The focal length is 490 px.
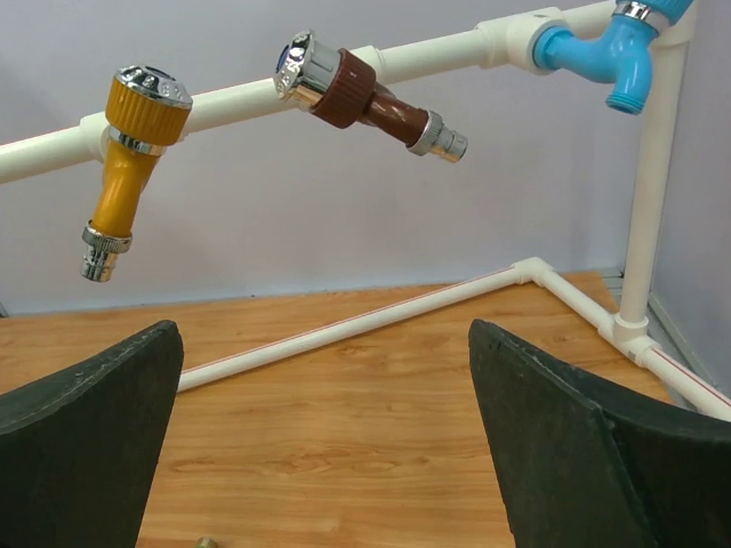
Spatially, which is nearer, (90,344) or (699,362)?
(699,362)

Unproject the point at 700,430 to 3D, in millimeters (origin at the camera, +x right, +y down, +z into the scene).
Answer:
(45, 21, 70)

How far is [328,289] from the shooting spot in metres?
0.842

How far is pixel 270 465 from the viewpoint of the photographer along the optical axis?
0.538 metres

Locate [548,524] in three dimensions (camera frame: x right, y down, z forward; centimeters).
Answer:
(3.6, 5.0, 10.0)

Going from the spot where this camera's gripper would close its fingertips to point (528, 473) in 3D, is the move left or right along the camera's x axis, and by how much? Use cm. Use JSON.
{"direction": "right", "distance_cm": 5.3}

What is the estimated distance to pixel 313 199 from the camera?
30.18 inches

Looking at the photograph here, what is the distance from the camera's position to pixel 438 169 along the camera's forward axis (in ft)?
2.386

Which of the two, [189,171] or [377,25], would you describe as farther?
[189,171]

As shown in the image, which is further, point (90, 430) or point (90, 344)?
point (90, 344)

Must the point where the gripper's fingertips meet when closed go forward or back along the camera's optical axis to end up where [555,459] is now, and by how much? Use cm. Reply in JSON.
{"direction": "back", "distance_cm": 5.2}

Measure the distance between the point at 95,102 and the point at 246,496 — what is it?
609mm

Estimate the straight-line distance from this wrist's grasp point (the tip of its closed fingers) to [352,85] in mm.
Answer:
150

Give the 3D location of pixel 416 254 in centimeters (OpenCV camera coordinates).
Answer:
(8.0, -3.3, 80.2)

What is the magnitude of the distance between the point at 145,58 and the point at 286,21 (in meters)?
0.215

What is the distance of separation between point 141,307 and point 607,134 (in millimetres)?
806

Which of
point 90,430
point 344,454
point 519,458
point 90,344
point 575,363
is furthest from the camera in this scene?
point 90,344

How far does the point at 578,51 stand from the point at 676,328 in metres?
0.492

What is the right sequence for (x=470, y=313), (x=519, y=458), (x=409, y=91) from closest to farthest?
1. (x=519, y=458)
2. (x=409, y=91)
3. (x=470, y=313)

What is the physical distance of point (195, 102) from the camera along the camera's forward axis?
0.325 m

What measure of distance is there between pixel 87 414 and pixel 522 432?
90 mm

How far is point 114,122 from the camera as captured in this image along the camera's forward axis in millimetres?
229

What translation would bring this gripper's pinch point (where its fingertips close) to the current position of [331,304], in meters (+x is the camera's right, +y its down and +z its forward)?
(-0.038, 0.031, 0.643)

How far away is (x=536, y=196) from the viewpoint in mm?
737

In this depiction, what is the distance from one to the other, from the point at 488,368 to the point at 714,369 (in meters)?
0.589

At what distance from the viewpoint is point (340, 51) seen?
24.9 centimetres

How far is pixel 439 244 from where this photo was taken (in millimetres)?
789
